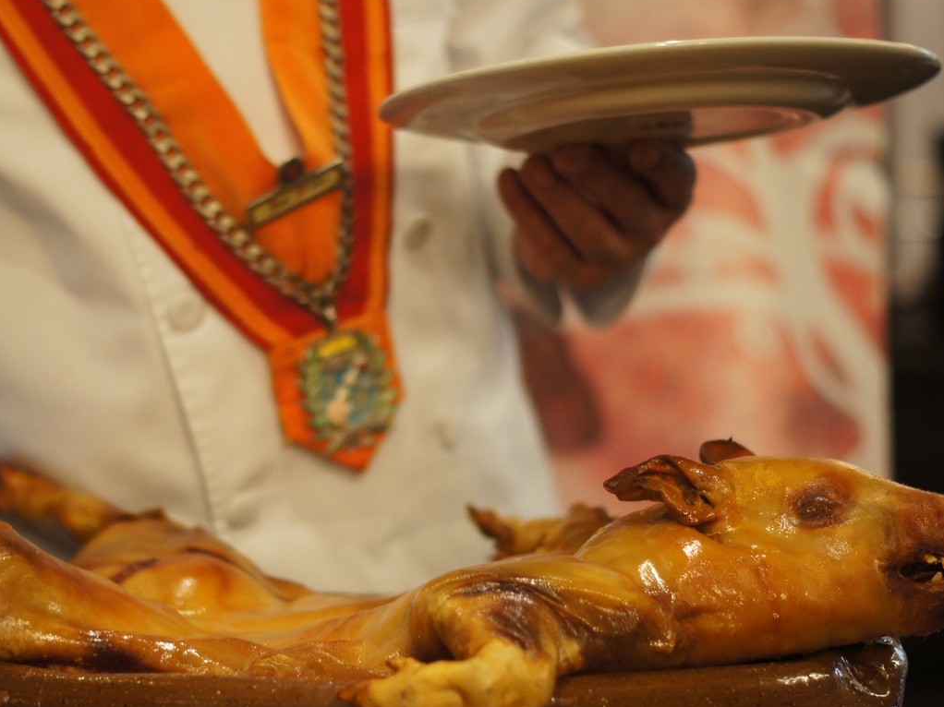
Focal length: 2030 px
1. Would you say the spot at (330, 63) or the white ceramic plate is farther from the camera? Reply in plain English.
The spot at (330, 63) is further away.
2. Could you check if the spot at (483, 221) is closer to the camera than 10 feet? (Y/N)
Y
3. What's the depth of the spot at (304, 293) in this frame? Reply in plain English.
Depth: 4.0 feet.
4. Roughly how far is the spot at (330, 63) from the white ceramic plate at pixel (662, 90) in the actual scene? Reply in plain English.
Straight line: 1.1 feet.
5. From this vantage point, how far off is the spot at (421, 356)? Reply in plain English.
The depth is 4.3 feet.
